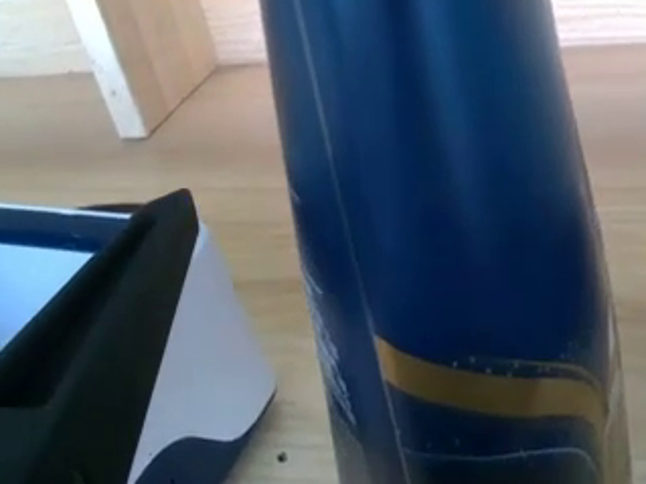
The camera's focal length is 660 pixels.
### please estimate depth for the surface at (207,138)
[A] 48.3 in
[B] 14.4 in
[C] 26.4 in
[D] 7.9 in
[B]

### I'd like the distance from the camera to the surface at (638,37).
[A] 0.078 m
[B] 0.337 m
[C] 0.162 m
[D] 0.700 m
[B]

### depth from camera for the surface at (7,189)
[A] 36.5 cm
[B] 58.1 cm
[A]

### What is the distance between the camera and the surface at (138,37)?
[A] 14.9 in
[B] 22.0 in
[A]

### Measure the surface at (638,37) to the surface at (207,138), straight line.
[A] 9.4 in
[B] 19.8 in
[A]

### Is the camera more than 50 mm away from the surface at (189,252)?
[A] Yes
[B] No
[A]

